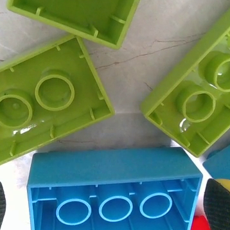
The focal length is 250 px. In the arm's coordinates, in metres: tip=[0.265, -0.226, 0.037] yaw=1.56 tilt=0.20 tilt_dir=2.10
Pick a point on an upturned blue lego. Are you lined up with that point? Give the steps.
Upturned blue lego: at (113, 196)
Spot straight below the gripper: (104, 193)
Error right in the picture ≈ 0.003 m
Error up in the picture ≈ -0.001 m
Picture right, in the arm's axes = (cos(yaw), sin(yaw)) = (cos(1.56), sin(1.56)) = (0.011, 1.000)
Picture up, in the arm's axes = (-sin(yaw), cos(yaw)) = (-1.000, 0.011)
Move = error right * picture right + error up * picture up = 0.003 * (0.011, 1.000) + (-0.001) * (-1.000, 0.011) = (0.001, 0.003) m
Goal = tip + move = (0.265, -0.226) + (0.001, 0.003) = (0.266, -0.223) m
Distance to move = sqrt(0.001^2 + 0.003^2) = 0.003 m
Lined up (within 0.02 m)? 0.003 < 0.02, so yes
